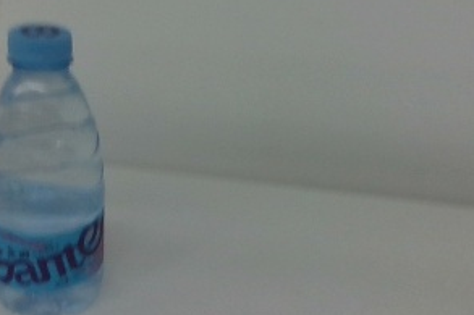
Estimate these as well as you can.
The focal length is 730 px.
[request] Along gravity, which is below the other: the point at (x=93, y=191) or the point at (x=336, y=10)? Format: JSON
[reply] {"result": "point at (x=93, y=191)"}
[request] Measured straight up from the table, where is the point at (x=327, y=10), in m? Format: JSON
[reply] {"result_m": 0.139}
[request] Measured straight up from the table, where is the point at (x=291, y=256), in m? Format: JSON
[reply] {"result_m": 0.000}
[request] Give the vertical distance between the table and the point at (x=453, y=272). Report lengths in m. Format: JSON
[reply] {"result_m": 0.000}
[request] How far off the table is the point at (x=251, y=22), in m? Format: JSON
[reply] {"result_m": 0.122}
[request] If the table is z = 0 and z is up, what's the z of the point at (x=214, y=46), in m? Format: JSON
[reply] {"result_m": 0.098}
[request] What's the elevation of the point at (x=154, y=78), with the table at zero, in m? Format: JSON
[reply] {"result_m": 0.063}
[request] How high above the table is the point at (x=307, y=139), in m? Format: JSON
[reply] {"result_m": 0.024}
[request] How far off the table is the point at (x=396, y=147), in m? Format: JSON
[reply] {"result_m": 0.027}
